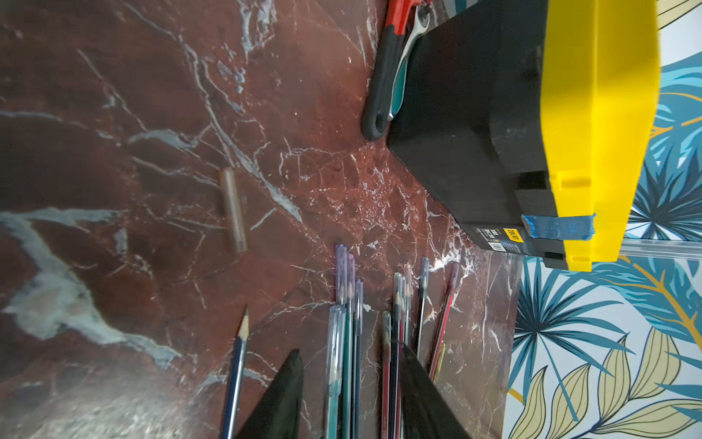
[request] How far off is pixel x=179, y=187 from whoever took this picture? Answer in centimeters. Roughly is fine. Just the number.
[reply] 13
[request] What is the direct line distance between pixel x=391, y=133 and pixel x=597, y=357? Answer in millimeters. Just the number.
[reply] 819
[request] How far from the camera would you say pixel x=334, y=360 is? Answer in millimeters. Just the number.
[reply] 209
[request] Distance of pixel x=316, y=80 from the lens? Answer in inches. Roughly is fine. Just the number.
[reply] 8
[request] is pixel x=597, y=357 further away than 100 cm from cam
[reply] no
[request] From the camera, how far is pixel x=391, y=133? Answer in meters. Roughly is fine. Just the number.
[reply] 0.25
